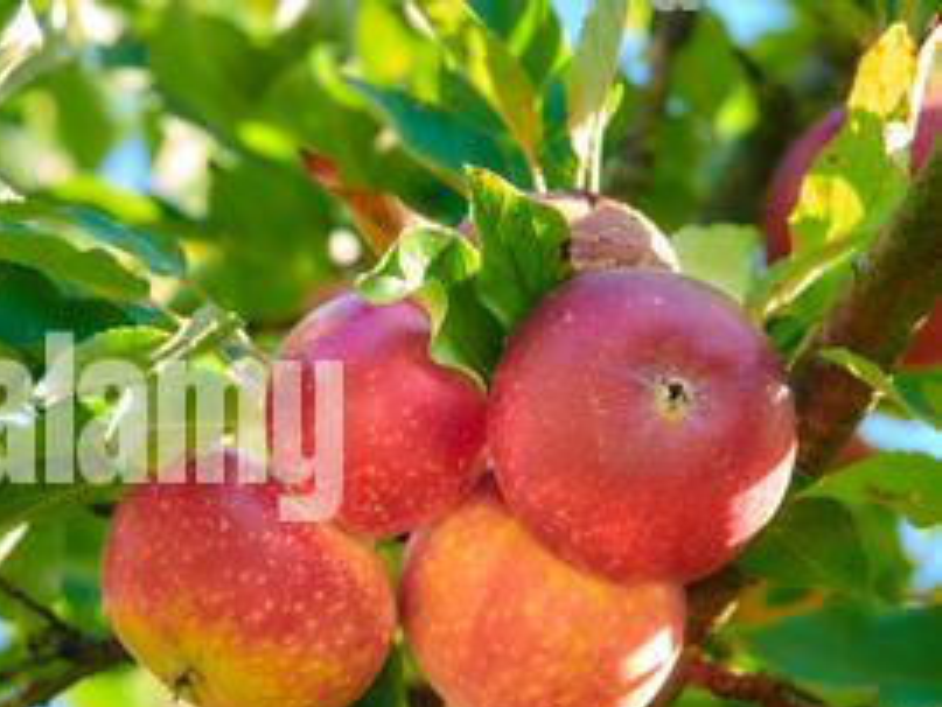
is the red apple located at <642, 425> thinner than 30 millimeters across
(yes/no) No.
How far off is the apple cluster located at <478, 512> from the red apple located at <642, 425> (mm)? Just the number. 55
